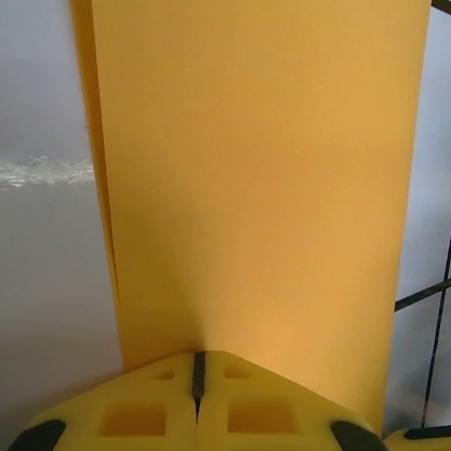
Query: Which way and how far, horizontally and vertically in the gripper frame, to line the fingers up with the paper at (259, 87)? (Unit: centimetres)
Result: The gripper should go 1.3 cm to the right and 5.7 cm up.
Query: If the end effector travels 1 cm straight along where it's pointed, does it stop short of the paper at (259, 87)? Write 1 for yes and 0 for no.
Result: 1
